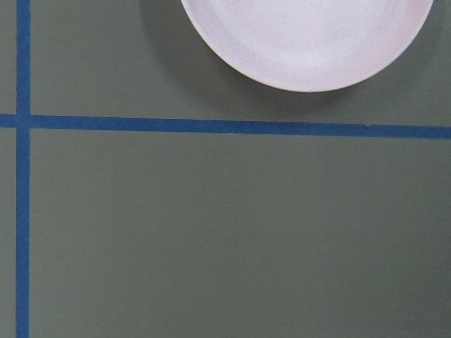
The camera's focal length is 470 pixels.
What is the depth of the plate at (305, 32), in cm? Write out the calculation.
Physical size: about 16.3 cm
Opposite edges: (198, 32), (418, 32)
Size in pixels = 418 - 198 = 220 px
Depth = focal length * physical size / size in pixels = 470 * 16.3 / 220 = 34.8 cm
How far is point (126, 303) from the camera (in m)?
0.367
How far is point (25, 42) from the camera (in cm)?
35.1
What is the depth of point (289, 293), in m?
0.376
